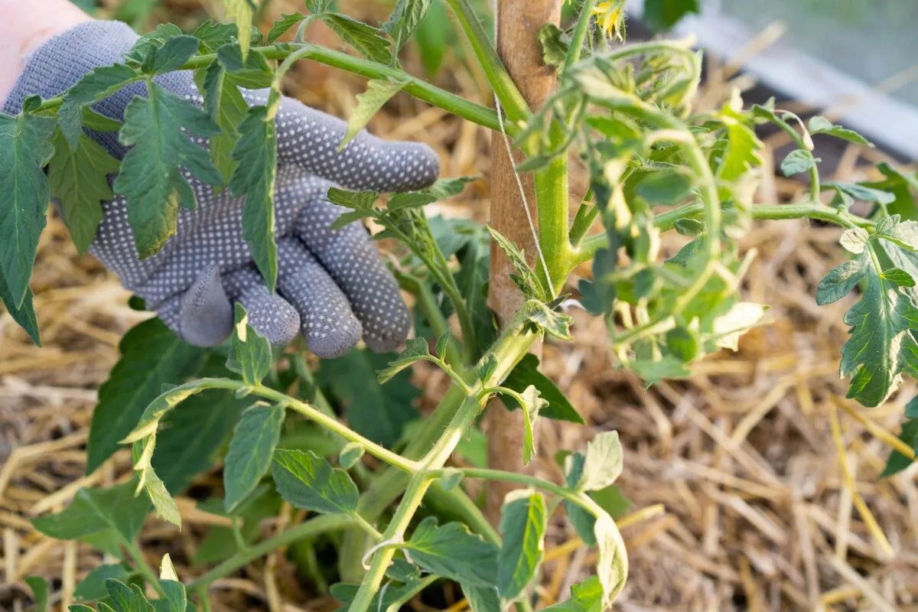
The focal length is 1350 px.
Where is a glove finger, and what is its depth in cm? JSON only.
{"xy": [356, 159], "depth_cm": 64.3}
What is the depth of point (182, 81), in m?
0.64
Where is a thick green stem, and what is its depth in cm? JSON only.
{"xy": [272, 545], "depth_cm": 65.0}
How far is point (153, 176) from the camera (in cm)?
51.0
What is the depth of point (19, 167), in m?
0.52
